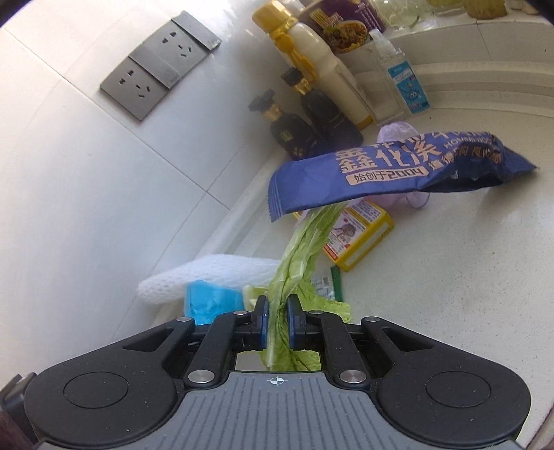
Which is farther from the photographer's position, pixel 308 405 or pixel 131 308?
pixel 131 308

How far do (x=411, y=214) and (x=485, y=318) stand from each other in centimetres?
13.2

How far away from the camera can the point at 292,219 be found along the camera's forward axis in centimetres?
37.4

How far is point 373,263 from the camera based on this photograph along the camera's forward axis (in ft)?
0.801

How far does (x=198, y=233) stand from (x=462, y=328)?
348mm

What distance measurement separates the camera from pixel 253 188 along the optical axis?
394mm

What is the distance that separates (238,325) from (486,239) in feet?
0.671

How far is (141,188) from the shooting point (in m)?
0.317

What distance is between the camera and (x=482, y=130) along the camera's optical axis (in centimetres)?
21.8

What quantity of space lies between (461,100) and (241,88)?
1.044 ft

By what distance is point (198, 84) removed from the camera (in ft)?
1.026

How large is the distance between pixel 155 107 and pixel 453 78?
400 mm

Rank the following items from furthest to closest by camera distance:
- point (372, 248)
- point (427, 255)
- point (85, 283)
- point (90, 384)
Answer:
point (85, 283) → point (372, 248) → point (427, 255) → point (90, 384)

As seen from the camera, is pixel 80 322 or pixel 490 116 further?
pixel 80 322

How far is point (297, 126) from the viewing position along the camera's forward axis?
33.5 cm

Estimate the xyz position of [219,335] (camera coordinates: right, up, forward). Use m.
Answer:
(-0.019, -0.030, 0.078)

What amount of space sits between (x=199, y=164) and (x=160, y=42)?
0.197 m

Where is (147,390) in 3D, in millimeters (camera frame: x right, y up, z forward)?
(-30, -35, 48)

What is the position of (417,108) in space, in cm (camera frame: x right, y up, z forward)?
(19.4, 18.4, 29.8)

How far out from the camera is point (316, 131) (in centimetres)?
35.3

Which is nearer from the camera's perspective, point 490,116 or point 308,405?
point 308,405

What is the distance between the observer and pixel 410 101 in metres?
0.294

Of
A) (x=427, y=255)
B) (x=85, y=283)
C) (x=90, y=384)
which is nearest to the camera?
(x=90, y=384)
